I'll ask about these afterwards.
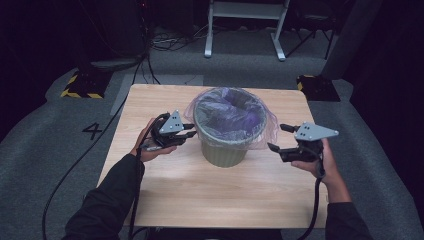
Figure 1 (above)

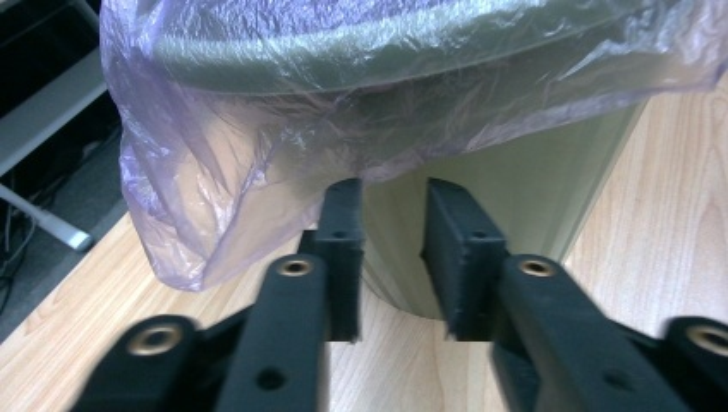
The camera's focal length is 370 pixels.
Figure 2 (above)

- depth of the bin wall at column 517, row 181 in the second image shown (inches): 4
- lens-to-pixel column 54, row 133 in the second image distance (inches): 68
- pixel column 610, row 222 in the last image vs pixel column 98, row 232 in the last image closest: pixel column 610, row 222 in the last image
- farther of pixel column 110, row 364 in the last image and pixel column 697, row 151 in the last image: pixel column 697, row 151 in the last image
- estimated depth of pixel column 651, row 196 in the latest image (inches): 10
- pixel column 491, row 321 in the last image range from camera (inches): 3
